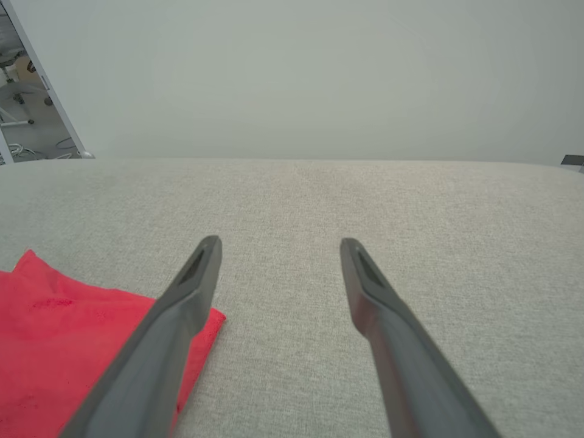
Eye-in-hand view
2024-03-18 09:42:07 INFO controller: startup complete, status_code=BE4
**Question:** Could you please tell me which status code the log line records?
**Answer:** The log line records the status code BE4.

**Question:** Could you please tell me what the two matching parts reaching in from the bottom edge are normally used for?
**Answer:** They are normally used for gripping and picking up objects.

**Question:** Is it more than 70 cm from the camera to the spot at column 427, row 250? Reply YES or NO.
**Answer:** NO.

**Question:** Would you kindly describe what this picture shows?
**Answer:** A pair of grey gripper fingers is held over a pale, speckled surface with a piece of red cloth at the lower left and a plain light panel behind.

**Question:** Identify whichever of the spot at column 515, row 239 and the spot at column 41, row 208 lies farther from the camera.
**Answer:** The spot at column 41, row 208.

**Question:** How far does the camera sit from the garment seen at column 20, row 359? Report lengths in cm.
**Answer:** 18.4 cm.

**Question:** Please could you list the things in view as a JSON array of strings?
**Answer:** ["red cloth", "two grey gripper fingers", "pale speckled surface", "plain light panel", "small dark object at the right edge", "partly visible items in the background at the upper left"]

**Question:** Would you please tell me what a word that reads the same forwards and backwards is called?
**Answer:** A word that reads the same forwards and backwards is called a palindrome.

